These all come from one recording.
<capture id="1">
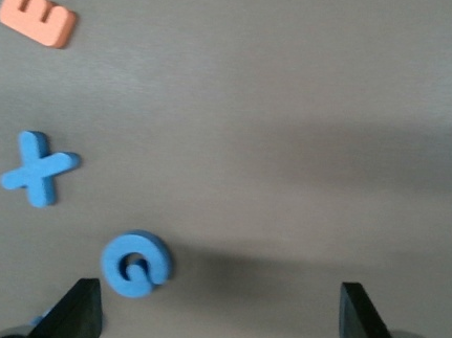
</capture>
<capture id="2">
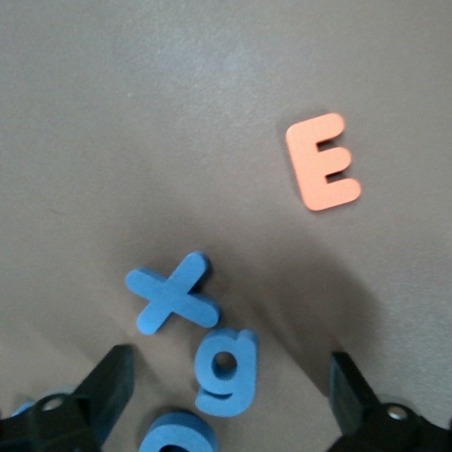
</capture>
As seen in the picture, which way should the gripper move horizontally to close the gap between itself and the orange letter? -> right
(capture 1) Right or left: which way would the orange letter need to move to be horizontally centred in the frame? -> right
